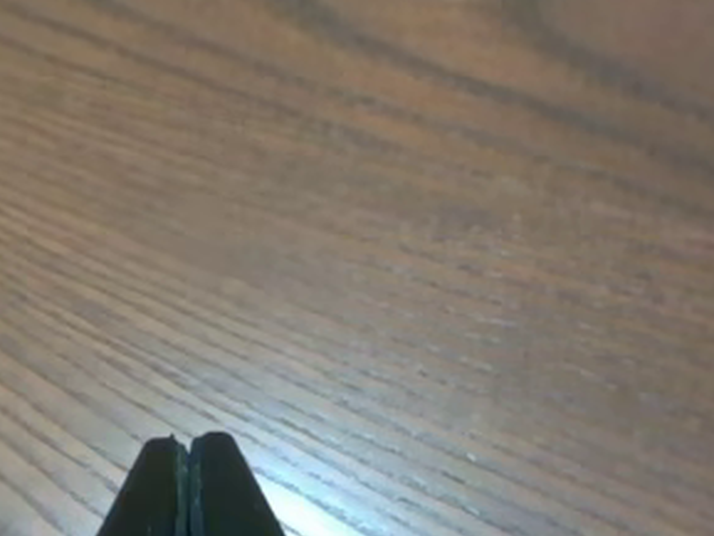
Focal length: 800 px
Point <156, 302> is at a depth of 11 in.
Seen from the camera, point <273, 245> lies at a depth of 11 in.
The depth of point <327, 455> is 11 in.
